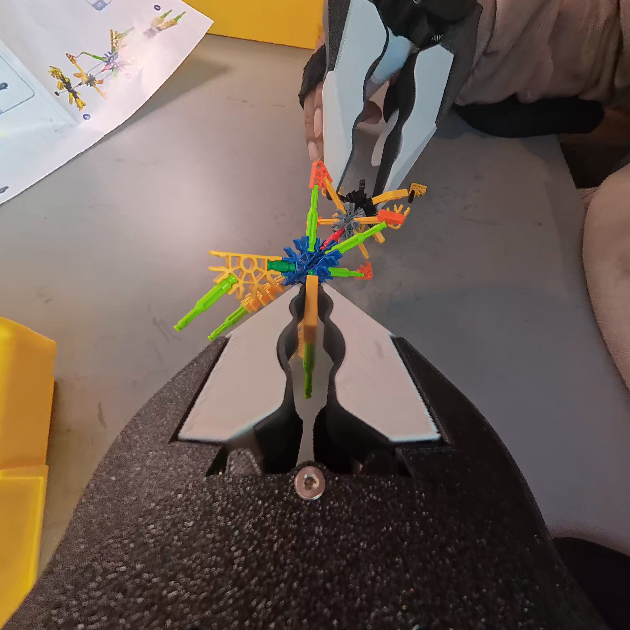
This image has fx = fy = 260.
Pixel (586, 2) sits 8.9 in from the camera.
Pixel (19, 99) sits 9.1 in from the camera.
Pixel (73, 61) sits 10.2 in from the camera.
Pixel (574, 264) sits 8.7 in from the camera.
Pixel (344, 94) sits 5.9 in from the camera.
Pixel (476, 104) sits 11.6 in from the camera.
